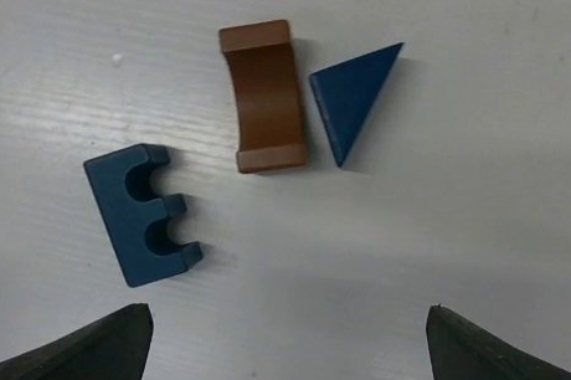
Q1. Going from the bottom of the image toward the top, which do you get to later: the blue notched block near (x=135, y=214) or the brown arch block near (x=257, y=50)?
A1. the brown arch block

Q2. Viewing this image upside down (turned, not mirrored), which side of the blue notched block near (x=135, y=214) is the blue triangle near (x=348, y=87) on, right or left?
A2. left

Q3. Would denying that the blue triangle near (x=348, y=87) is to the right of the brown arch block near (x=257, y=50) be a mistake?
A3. yes

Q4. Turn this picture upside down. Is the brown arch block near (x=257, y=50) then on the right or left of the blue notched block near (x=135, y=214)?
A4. left

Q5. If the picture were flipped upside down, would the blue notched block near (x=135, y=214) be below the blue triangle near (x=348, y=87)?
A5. no

